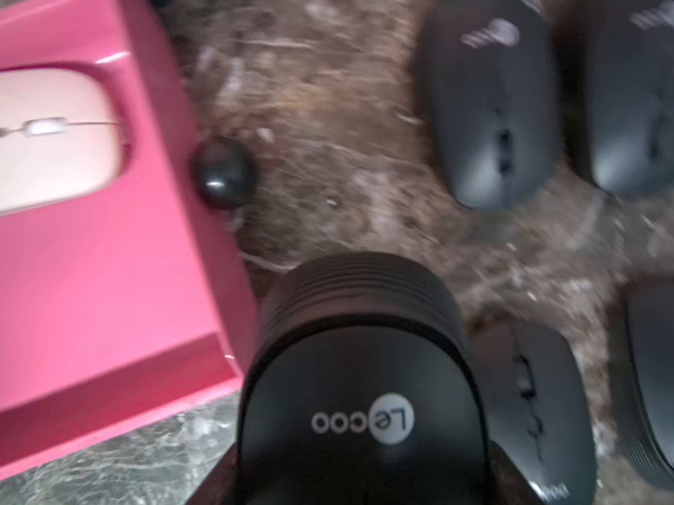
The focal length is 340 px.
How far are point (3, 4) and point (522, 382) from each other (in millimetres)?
322

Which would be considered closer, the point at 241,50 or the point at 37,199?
the point at 37,199

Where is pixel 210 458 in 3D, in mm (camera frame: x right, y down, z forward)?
(-68, 104, 188)

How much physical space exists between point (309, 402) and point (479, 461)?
3.5 cm

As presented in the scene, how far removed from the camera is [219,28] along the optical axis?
0.188 meters

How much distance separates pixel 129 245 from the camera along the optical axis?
0.614ft

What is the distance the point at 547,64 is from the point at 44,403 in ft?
0.934

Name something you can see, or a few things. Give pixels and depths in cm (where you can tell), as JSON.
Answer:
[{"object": "black mouse", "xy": [360, 423]}, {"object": "pale mouse", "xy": [0, 148], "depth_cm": 16.4}, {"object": "pink drawer", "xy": [51, 317], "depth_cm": 19.0}]

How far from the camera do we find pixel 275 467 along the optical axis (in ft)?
0.213

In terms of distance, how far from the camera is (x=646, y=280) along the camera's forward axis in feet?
0.543

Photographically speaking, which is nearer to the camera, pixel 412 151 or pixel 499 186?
pixel 499 186

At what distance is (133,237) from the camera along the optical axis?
18.7 cm

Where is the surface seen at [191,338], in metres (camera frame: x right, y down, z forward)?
(-0.075, 0.043, 0.185)

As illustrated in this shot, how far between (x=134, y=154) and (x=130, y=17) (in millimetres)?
58

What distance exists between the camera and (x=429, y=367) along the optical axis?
0.214 ft

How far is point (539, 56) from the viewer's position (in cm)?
14.4

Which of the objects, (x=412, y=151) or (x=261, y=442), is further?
(x=412, y=151)

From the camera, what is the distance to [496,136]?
0.147 metres
